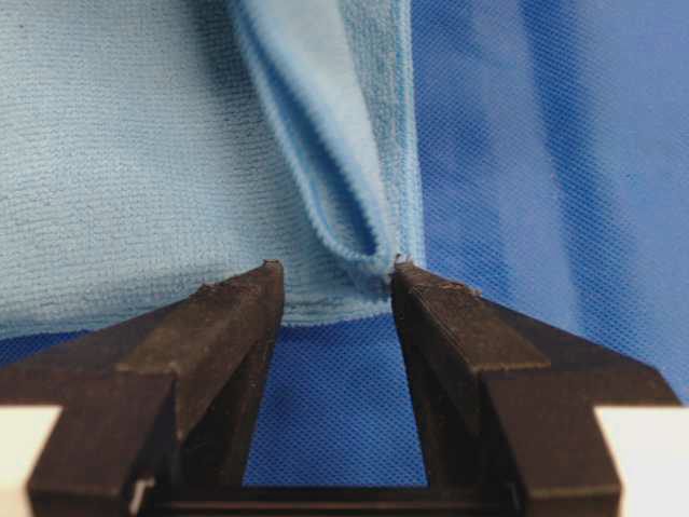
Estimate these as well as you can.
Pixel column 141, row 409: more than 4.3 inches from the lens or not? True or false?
false

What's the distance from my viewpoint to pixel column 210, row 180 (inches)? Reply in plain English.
Depth: 7.2 inches.

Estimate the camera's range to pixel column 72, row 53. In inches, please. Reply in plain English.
Pixel column 72, row 53 sits about 7.6 inches away.

